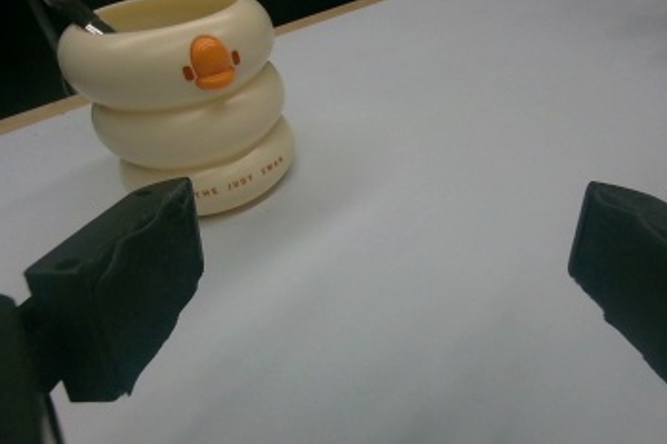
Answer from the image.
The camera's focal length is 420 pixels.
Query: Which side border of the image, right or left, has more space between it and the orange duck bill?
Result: right
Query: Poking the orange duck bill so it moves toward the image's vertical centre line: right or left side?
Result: left
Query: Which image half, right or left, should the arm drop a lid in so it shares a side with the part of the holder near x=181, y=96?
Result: left
